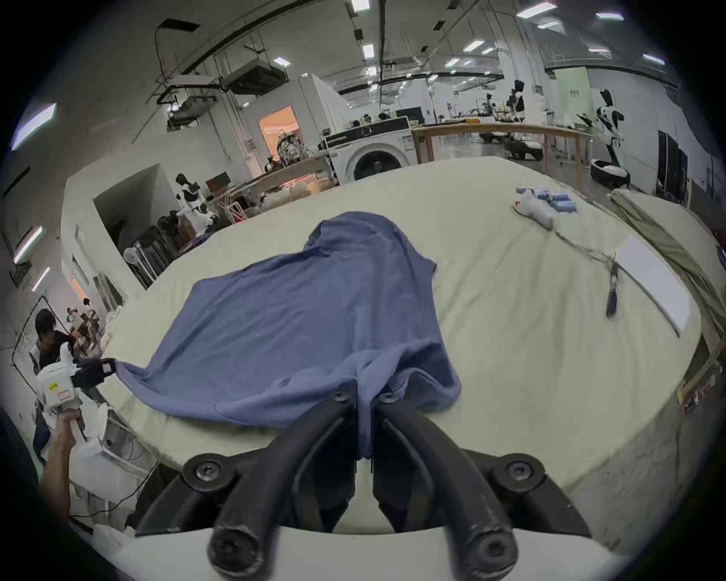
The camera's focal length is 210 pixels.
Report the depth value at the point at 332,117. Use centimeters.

Estimated at 512.0 centimeters.

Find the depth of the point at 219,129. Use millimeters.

Looks like 3993 millimeters.

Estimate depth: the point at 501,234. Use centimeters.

Approximately 34.0 centimeters.

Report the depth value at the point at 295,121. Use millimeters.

Estimated at 4764 millimeters.

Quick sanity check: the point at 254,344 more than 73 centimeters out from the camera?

no

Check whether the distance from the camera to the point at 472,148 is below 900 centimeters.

yes

